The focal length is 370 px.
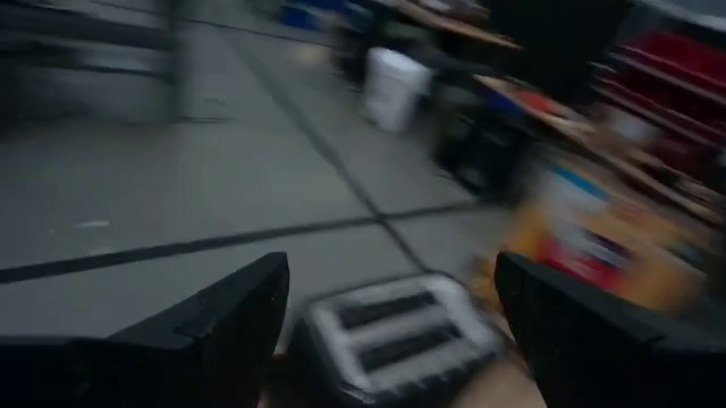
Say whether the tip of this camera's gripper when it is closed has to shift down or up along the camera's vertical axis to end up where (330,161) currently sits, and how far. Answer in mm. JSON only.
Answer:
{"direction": "up", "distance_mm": 352}

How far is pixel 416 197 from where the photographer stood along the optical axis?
2.689 m

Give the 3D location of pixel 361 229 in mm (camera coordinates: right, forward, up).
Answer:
(-23, 2197, -133)

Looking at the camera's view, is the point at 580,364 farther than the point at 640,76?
No

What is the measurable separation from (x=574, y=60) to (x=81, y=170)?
4.261 metres

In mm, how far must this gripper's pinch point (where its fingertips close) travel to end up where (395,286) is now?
320

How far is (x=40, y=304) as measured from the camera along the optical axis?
4.022 feet

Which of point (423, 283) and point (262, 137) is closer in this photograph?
point (423, 283)

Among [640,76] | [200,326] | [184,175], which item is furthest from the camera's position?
[640,76]

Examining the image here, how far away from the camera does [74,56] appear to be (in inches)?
85.73

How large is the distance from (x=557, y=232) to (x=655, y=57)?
3607 millimetres

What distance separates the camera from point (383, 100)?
3398 millimetres

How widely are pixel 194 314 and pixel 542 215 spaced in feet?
1.770

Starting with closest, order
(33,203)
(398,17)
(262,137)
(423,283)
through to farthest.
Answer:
1. (423,283)
2. (33,203)
3. (262,137)
4. (398,17)

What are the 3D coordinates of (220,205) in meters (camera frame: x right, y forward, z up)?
(-0.767, 1.945, 0.008)

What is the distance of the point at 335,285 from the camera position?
5.824ft

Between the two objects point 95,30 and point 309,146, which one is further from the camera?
point 309,146

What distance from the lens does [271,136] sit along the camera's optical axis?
2.692m

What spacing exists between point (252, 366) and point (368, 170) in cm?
270.2

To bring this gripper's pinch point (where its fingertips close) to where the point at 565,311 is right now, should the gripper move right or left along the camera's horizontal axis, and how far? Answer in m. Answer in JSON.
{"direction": "right", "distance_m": 0.032}

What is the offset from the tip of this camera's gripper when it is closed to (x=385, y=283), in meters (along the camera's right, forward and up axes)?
(0.012, 0.308, -0.068)

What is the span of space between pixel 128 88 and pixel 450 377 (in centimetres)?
288.8

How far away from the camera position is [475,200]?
295.8cm

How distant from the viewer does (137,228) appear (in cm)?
163.3

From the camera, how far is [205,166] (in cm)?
216.7

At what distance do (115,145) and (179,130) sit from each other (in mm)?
413

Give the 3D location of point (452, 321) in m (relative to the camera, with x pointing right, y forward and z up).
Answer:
(0.097, 0.409, -0.127)
